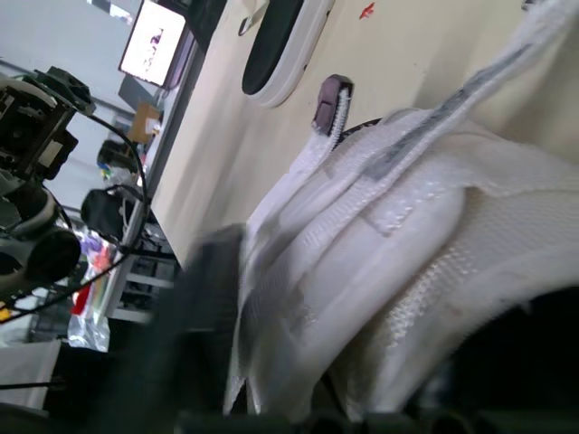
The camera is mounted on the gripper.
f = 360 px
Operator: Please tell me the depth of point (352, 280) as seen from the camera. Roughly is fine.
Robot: 6 centimeters
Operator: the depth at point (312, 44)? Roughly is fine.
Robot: 27 centimeters
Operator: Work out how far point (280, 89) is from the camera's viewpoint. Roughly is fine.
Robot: 28 centimeters
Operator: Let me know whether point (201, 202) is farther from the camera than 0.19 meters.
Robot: yes
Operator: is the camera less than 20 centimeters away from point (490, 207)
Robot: yes
